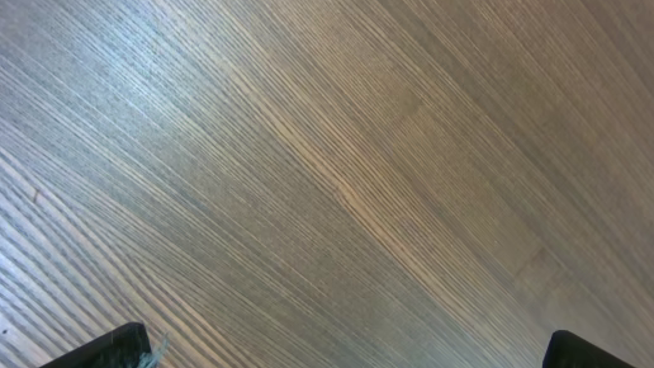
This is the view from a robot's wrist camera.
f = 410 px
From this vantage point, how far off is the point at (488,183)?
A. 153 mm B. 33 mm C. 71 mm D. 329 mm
D. 329 mm

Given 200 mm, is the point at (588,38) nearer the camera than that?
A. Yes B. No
B. No

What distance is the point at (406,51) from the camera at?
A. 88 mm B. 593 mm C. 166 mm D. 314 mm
D. 314 mm

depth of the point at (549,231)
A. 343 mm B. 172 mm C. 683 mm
A. 343 mm

